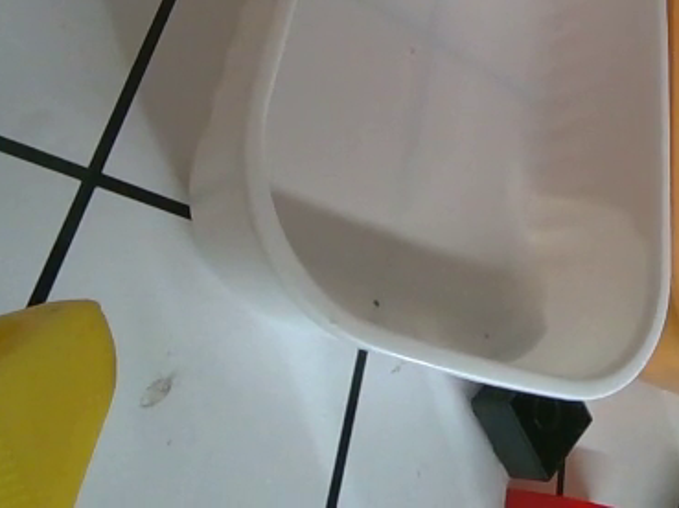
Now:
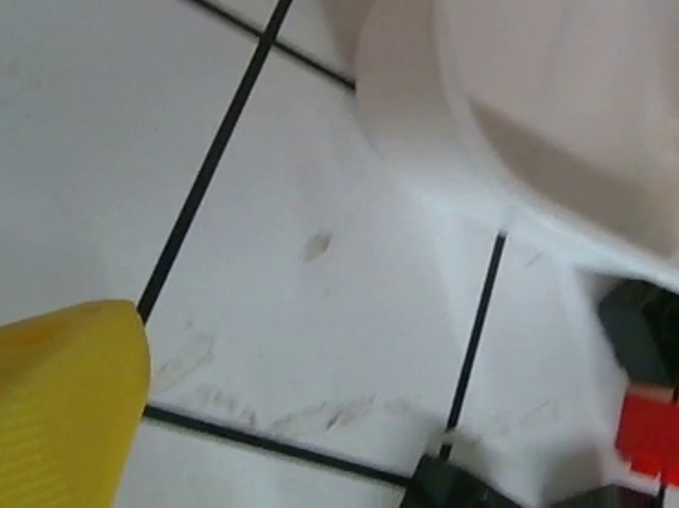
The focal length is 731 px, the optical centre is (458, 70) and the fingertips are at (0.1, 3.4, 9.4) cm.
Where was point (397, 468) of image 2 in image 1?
out of view
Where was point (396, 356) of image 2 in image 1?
[254, 497]
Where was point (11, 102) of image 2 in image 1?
out of view
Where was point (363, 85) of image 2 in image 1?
[196, 215]
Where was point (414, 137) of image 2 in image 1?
[247, 271]
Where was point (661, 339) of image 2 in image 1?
[533, 430]
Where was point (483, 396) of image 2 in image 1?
out of view
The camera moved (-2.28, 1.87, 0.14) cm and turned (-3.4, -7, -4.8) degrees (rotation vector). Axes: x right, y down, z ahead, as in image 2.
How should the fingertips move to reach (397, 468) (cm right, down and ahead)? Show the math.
Same point in image 1: out of view, so can't triangulate
Depth ≈ 20.7 cm
Right of the camera = (x - centre x) · depth / focal length = (397 - 458) · 20.7 / 731 = -1.7 cm
Down from the camera = (y - centre y) · depth / focal length = (468 - 70) · 20.7 / 731 = 11.3 cm
From the fingertips = (right, down, depth) - fingertips = (-1.7, 11.3, 20.7) - (0.1, 3.4, 9.4) = (-1.8, 7.9, 11.3) cm
Between the fingers? no
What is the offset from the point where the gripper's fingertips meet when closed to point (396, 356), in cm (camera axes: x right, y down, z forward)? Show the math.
Same point in image 1: (254, 497)
Lens distortion: small
Without the rotation = (254, 497) rotated by (3.4, 7, 4.8) degrees = (321, 416)
Parallax in x = 321 - 396 = -75 px
Pixels from centre = 321 - 458 = -137 px
Depth = (focal length · move right - pixels from centre · move ahead) / parallax = (731 · (-2.28) - (-137) · 0.14) / (-75) = (-1666.68 - (-19.18)) / (-75) = -1647.5 / (-75) = 22.0 cm
Right of the camera = (x - centre x) · depth / focal length = (396 - 458) · 22.0 / 731 = -1.9 cm
Down from the camera = (y - centre y) · depth / focal length = (356 - 70) · 22.0 / 731 = 8.6 cm
From the fingertips = (right, down, depth) - fingertips = (-1.9, 8.6, 22.0) - (0.1, 3.4, 9.4) = (-2.0, 5.2, 12.6) cm
Between the fingers? no
